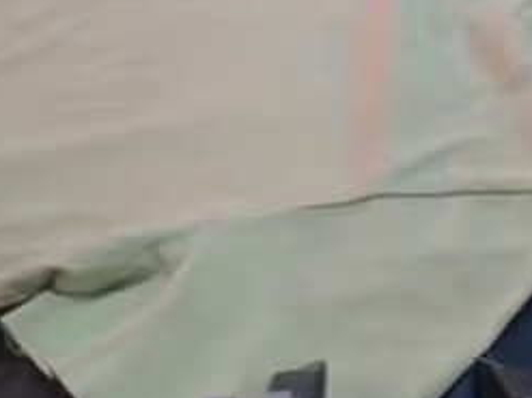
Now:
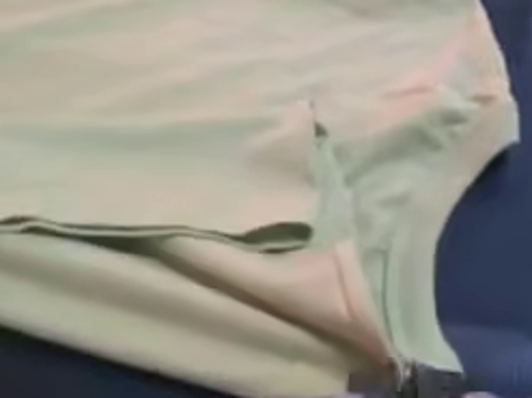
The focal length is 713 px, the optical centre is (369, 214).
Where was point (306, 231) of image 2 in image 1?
moved
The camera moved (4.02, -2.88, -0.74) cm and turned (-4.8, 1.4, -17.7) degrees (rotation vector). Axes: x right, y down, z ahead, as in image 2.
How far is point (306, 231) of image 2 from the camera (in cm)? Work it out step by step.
Match in image 1: it moved, so can't triangulate
Depth ≈ 28.5 cm
